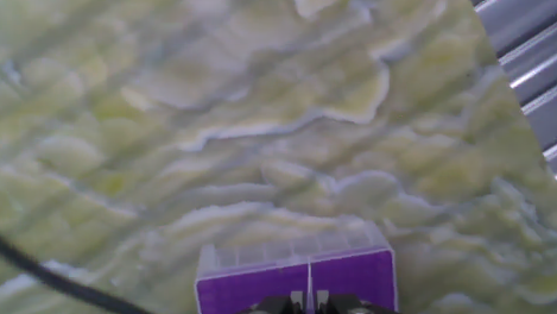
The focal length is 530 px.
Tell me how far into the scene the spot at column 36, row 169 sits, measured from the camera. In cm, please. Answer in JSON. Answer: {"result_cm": 33.9}
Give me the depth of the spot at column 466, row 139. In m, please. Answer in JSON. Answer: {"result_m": 0.354}
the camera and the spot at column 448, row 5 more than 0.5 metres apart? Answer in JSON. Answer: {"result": false}
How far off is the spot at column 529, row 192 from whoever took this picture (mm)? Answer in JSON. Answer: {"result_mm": 370}
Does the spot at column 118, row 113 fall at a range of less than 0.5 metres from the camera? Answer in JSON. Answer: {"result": true}
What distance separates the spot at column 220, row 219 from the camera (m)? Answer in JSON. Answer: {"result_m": 0.358}
